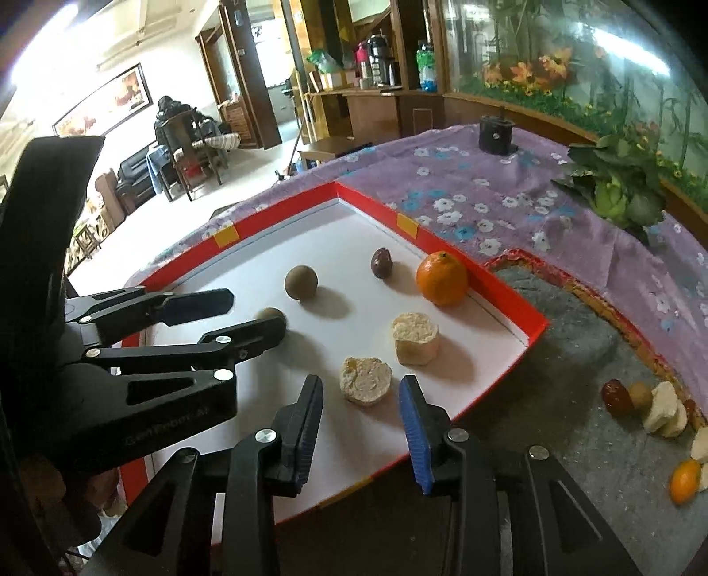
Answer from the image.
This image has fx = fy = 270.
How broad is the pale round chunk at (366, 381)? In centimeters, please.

2.7 cm

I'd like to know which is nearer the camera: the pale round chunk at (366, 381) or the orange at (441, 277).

the pale round chunk

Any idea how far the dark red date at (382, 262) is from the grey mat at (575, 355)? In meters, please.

0.153 m

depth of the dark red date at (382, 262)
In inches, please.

7.6 in

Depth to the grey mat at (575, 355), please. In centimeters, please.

13.7 cm

